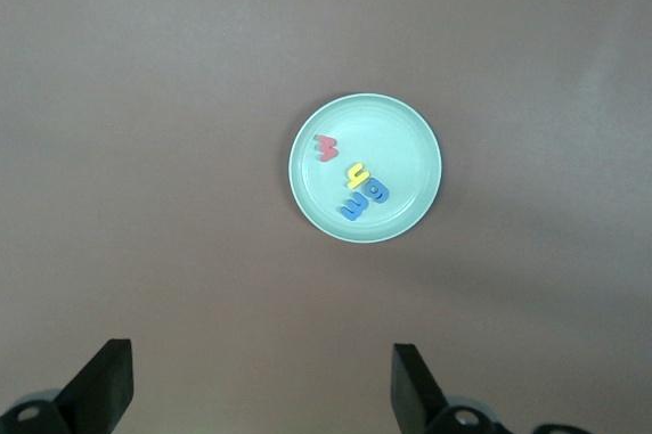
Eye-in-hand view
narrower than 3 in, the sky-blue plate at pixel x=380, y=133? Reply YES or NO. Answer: NO
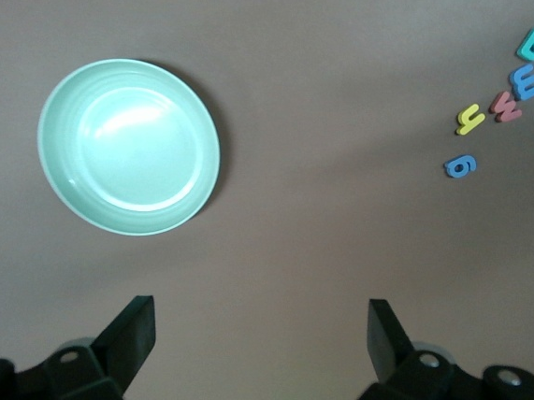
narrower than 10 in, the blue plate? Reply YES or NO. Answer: YES
